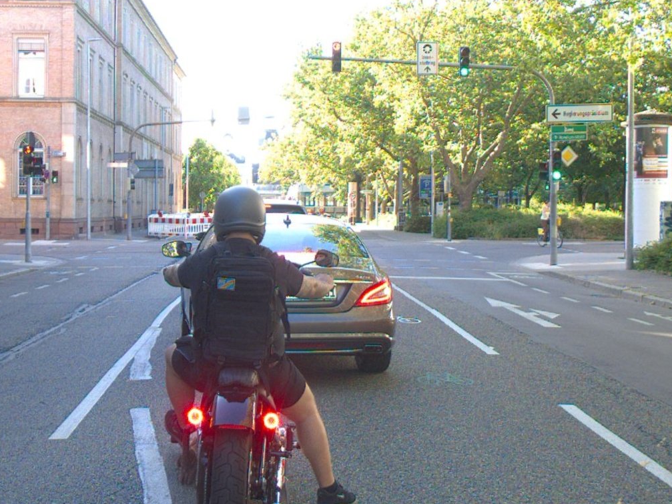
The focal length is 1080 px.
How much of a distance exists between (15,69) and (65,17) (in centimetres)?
315

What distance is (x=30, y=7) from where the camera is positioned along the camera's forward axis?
47.2m

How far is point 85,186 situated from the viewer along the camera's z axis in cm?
5040

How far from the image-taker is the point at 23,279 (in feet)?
78.6

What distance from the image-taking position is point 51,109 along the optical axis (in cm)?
4750

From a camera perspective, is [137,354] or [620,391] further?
[137,354]

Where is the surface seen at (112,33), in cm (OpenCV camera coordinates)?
(-1237, -1149, 5879)

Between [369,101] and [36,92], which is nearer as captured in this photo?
[36,92]

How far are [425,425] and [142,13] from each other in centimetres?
6352

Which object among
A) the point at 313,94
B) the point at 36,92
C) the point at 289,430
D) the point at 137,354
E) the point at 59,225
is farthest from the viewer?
the point at 313,94

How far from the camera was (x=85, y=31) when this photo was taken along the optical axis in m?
50.5

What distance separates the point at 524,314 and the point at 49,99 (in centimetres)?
3568

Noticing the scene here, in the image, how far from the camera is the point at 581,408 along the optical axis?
8.59m

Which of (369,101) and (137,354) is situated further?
(369,101)

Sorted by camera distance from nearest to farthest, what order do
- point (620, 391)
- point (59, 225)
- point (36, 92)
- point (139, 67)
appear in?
point (620, 391) < point (59, 225) < point (36, 92) < point (139, 67)

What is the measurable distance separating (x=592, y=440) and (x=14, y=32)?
4413 cm

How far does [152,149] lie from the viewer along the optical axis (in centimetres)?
7474

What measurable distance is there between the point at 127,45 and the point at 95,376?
180 feet

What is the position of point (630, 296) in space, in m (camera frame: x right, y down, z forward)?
(5.69, 0.82, 21.14)

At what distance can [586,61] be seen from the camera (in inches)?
2022

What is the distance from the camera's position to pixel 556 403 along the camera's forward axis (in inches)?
346

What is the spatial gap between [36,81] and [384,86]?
753 inches

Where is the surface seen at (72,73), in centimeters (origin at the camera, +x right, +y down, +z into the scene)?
(-1178, -756, 4745)
